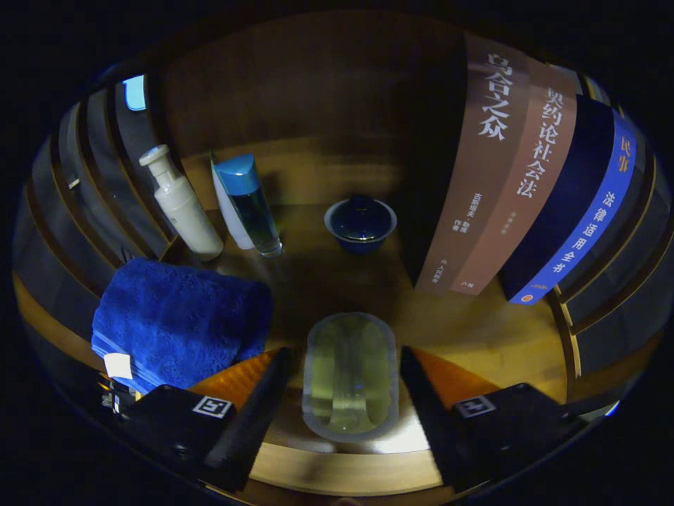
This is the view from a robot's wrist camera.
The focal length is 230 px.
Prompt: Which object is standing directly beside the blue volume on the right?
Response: A brown book.

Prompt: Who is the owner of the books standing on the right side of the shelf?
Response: The photo cannot show who owns the books.

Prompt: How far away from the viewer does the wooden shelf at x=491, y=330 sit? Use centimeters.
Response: The wooden shelf at x=491, y=330 is at a depth of 18.1cm.

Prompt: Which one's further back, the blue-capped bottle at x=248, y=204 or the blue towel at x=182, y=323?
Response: Checking the blue-capped bottle at x=248, y=204 against the blue towel at x=182, y=323, the farther from the camera turns out to be the blue-capped bottle.

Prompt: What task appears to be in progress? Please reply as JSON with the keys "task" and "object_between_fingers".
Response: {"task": "grasping or placing an item on a shelf", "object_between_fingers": "translucent, rounded oblong object"}

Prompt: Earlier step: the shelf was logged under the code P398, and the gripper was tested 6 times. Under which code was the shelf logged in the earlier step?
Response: The shelf was logged under the code P398.

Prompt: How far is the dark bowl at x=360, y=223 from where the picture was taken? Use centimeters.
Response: The dark bowl at x=360, y=223 is at a depth of 23.1cm.

